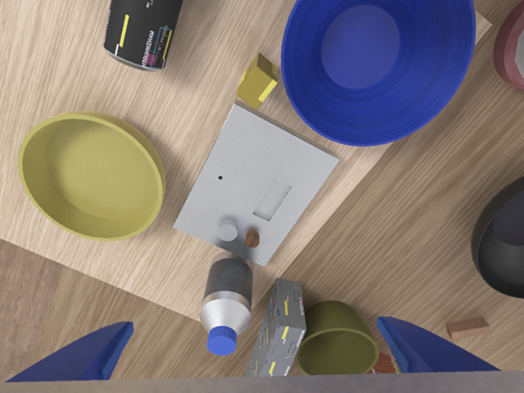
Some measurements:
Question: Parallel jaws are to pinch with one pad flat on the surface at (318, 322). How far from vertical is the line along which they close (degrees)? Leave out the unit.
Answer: 82

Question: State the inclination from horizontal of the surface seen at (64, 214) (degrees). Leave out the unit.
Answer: 81

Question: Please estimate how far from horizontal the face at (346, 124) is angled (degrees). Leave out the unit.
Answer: 56

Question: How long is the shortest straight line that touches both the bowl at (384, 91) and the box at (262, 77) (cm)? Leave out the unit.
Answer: 0.4

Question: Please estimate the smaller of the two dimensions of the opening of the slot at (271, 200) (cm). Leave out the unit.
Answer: 2.2

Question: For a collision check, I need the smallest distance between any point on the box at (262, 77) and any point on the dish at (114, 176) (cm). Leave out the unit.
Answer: 11.6

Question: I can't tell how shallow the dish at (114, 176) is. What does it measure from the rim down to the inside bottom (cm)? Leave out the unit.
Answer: 3.1

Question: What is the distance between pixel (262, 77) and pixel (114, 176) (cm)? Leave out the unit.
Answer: 22.4

